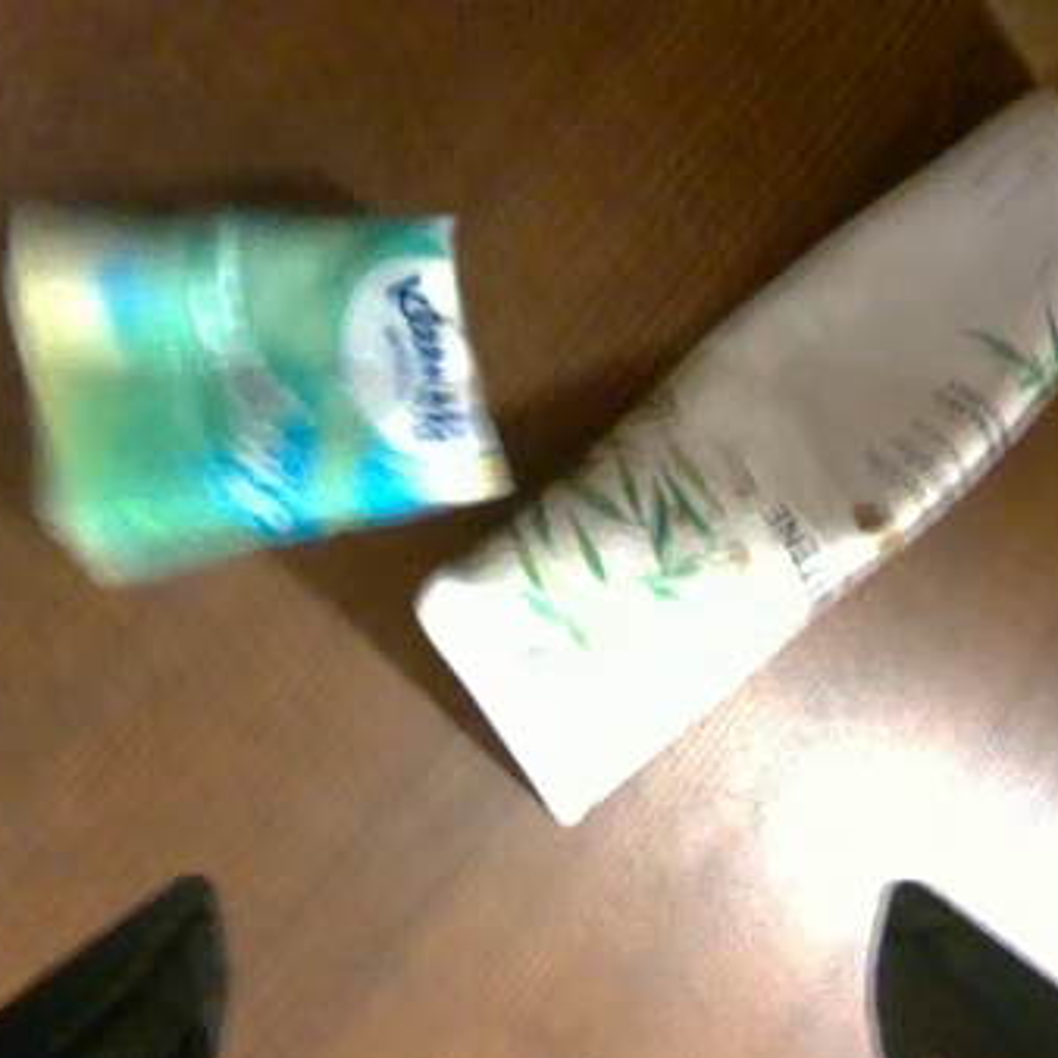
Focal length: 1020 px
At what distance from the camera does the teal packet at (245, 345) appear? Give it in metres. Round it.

About 0.16 m

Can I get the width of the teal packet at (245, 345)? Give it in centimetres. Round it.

About 7 cm

